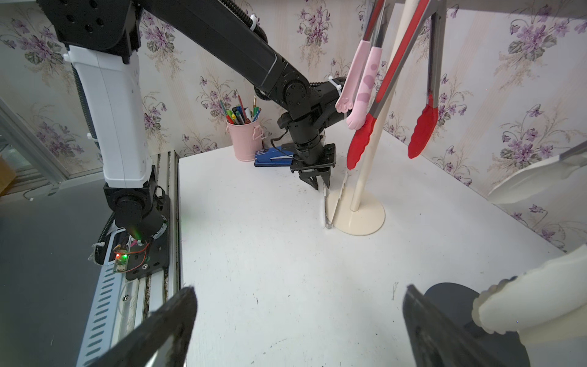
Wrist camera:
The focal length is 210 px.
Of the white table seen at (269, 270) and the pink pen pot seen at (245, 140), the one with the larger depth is the pink pen pot.
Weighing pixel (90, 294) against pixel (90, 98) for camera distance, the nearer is pixel (90, 98).
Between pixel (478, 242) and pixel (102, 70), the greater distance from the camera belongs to pixel (478, 242).
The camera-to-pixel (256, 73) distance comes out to 12 inches.
